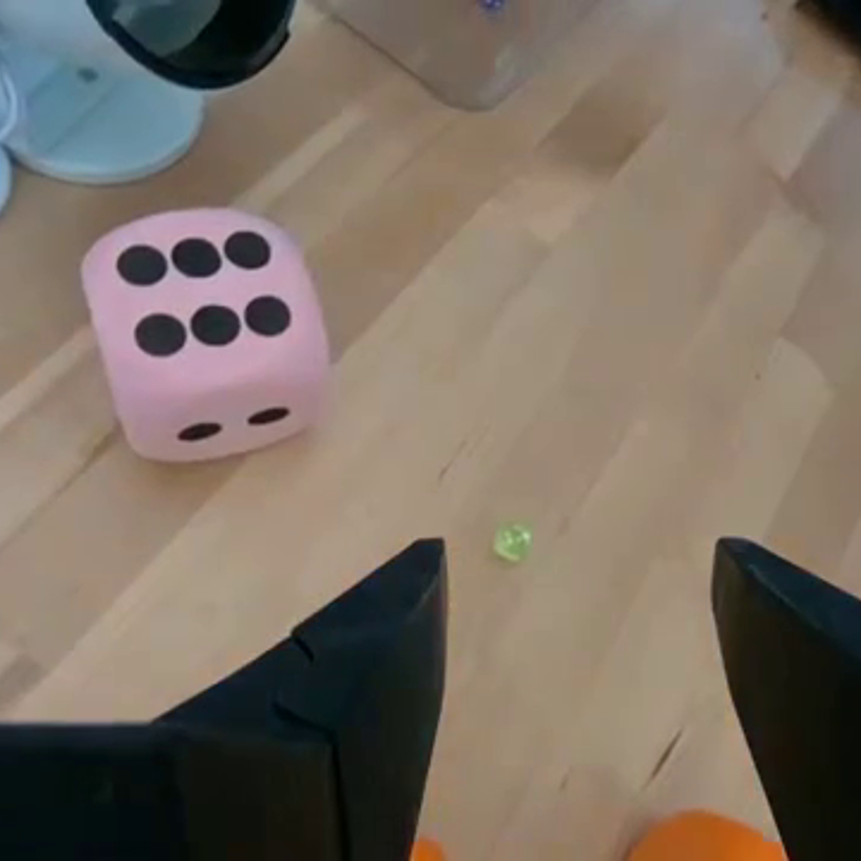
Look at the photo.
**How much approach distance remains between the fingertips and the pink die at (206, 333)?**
209 mm

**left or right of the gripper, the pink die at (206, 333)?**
left

